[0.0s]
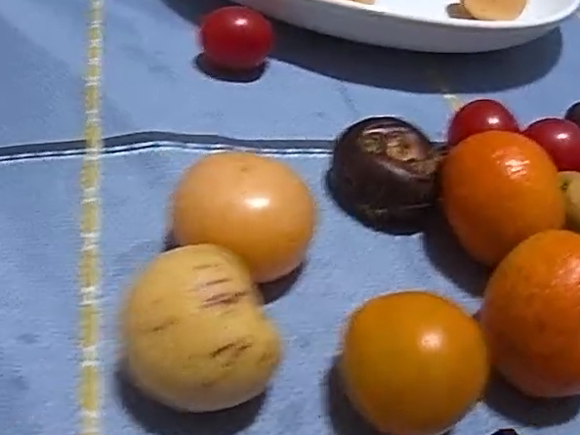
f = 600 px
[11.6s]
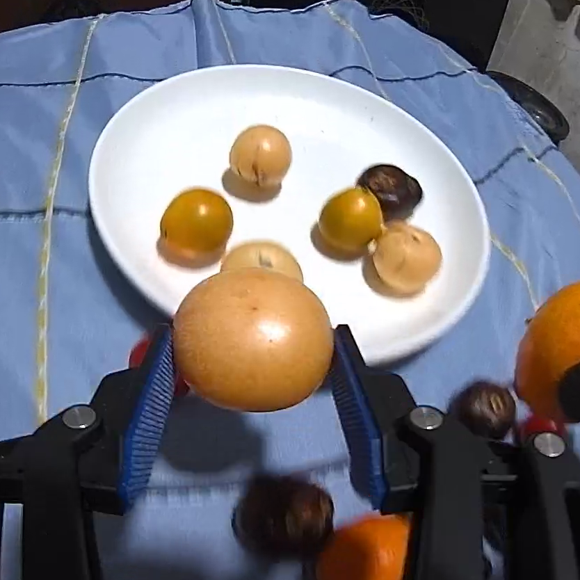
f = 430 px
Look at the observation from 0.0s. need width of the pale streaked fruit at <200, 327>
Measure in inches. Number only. 1.4
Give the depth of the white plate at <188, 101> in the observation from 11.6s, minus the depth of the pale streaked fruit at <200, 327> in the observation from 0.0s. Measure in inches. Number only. 6.9
